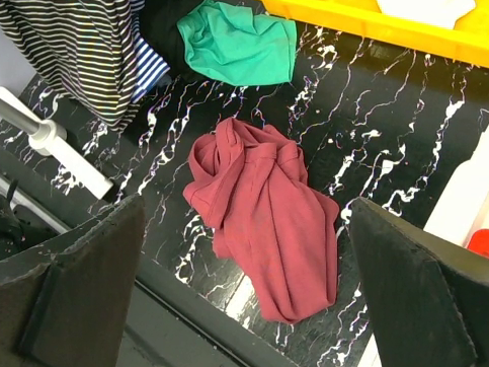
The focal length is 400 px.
Based on the image, is the red garment @ (249,192) more than 10 inches across? (yes/no) no
Which 3D move takes the green cloth @ (236,47) to the red garment @ (249,192), stated as camera left/right, up/down and forward/back distances? right 0.8 inches, down 8.2 inches, back 5.4 inches
